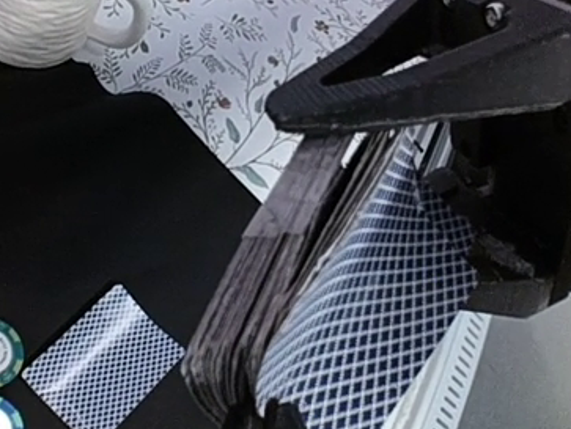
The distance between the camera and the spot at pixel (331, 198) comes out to 0.118m.
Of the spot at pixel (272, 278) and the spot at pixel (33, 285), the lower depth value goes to the spot at pixel (272, 278).
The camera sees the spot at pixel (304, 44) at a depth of 0.515m.
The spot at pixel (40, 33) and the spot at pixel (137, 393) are 0.236m apart.
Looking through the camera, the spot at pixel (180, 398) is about 0.316m away.
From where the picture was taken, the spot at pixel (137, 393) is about 0.300m away.
